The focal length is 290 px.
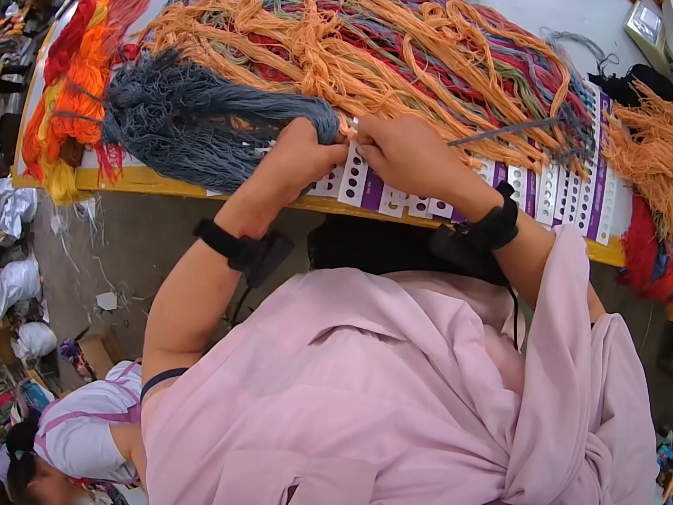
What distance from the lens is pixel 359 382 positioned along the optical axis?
0.642ft

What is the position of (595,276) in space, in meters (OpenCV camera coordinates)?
(0.422, 0.039, 0.337)

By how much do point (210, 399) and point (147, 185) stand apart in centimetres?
38.1

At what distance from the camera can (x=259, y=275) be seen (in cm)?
33.6

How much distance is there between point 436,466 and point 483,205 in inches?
8.67

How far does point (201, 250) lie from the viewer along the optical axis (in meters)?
0.267

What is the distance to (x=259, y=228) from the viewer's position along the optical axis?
28.5cm

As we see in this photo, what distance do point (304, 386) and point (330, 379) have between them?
20 mm

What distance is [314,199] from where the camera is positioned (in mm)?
366

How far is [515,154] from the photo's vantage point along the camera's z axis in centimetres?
31.0

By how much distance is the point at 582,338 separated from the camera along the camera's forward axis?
0.440 feet

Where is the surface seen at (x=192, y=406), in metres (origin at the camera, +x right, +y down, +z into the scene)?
(-0.123, 0.130, 0.200)

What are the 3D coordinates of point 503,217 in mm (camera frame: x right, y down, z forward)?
(154, -33, 239)

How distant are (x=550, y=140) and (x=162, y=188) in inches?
22.84

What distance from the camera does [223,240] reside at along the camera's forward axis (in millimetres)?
272

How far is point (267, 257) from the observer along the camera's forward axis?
0.328m
